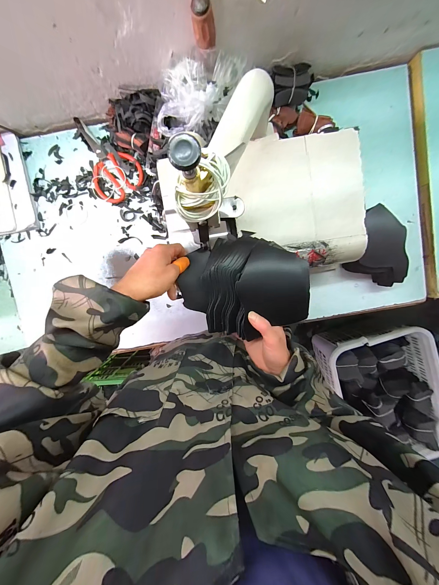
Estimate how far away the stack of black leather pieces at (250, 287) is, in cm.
34.9
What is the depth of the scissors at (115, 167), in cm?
49.5
